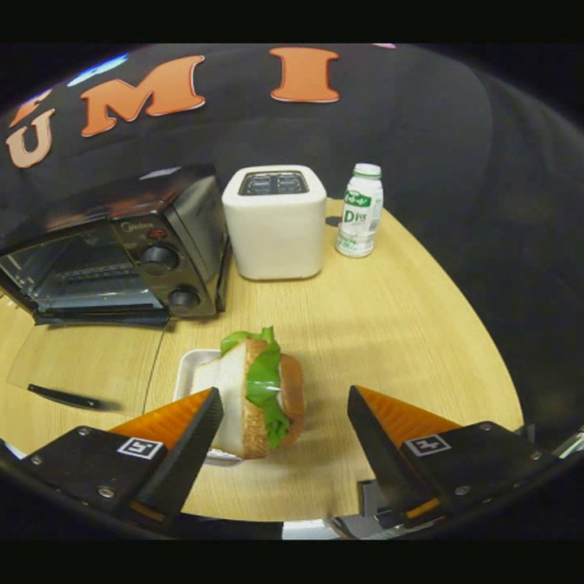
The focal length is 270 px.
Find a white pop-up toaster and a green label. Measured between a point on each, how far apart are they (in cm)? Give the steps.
White pop-up toaster: pixel (276, 223), depth ≈ 29.5 cm
Green label: pixel (358, 199), depth ≈ 33.5 cm
Difference across the image ≈ 12.7 cm
Depth difference = 33.5 − 29.5 = 4.0 cm
Total distance = √(difference across the image² + depth difference²) = √(12.7² + 4.0²) = 13.3 cm
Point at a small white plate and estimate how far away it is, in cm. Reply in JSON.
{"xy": [189, 367], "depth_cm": 24.3}
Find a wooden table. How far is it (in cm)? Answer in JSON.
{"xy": [400, 324], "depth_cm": 31.9}
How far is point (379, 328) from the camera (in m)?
0.318
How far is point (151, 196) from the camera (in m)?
0.217
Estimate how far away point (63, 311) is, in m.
0.340
